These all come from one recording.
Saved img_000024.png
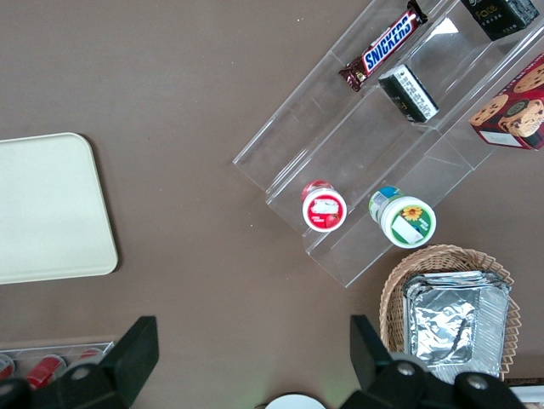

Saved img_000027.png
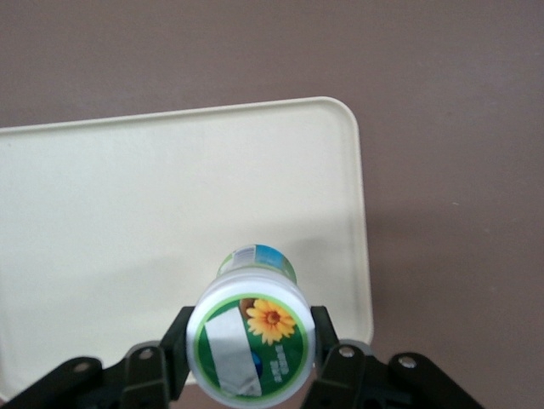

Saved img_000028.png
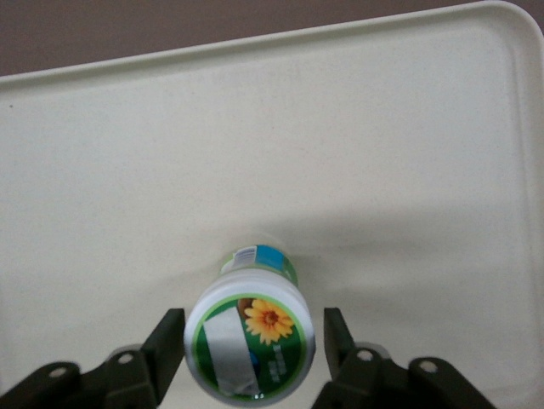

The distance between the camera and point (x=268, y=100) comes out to 8.2 inches.
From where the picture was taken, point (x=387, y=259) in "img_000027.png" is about 13.5 inches away.
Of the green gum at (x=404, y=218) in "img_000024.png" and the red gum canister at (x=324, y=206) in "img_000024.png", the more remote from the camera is the red gum canister.
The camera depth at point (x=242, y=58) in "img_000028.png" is 8.1 inches.
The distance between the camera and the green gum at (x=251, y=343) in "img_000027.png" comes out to 5.2 inches.
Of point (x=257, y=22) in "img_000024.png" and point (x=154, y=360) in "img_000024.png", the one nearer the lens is point (x=154, y=360) in "img_000024.png".
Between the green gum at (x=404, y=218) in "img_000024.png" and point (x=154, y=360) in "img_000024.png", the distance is 11.4 inches.
